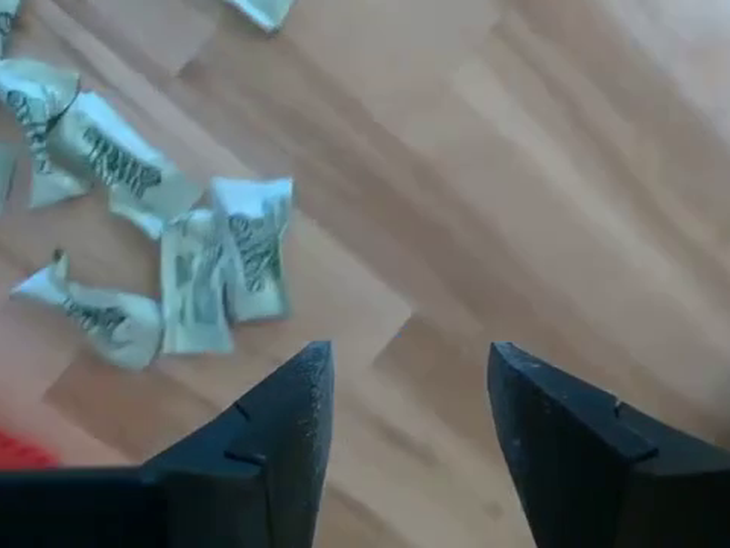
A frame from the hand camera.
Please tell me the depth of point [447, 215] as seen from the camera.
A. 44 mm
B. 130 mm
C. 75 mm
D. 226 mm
D. 226 mm
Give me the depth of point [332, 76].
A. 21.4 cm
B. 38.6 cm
A. 21.4 cm
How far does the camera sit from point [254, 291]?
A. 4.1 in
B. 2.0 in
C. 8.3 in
C. 8.3 in
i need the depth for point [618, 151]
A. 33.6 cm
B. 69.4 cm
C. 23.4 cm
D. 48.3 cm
C. 23.4 cm
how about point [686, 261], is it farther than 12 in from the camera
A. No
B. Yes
A. No
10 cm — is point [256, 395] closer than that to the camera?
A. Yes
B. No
A. Yes
